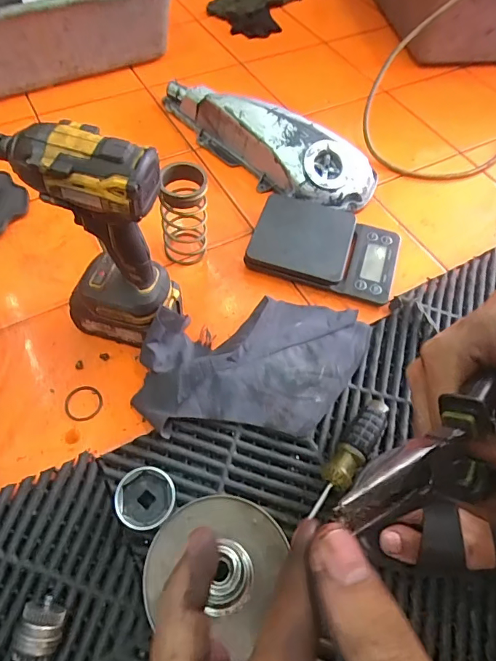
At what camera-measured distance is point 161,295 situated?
464 millimetres

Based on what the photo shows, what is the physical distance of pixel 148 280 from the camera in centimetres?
45.1

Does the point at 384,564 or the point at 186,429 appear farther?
the point at 186,429

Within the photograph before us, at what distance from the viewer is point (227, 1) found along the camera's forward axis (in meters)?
0.927

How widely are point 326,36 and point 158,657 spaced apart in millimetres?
1049

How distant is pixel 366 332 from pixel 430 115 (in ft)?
1.789

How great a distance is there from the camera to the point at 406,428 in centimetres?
49.9

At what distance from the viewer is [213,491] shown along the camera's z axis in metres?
0.452

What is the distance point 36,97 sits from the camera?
0.731 m

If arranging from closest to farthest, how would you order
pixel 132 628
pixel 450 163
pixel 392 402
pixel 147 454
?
pixel 132 628, pixel 147 454, pixel 392 402, pixel 450 163

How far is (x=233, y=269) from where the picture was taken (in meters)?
0.591

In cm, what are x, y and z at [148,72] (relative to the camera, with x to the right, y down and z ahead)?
(-18.6, -48.4, 81.1)

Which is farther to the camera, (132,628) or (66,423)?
(66,423)

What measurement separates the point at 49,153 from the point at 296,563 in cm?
31.9

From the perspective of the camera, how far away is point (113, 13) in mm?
714

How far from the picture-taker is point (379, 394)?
517 mm

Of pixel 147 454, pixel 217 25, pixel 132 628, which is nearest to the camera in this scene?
pixel 132 628

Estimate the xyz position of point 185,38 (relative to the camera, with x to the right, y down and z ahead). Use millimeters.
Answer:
(-122, -573, 850)

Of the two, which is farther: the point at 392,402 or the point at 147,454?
the point at 392,402

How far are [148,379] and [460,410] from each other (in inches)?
13.53

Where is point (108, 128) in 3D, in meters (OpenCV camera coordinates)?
(-0.244, -0.354, 0.760)

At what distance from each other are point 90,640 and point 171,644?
1.036 ft

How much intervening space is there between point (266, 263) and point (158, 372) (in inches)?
7.70
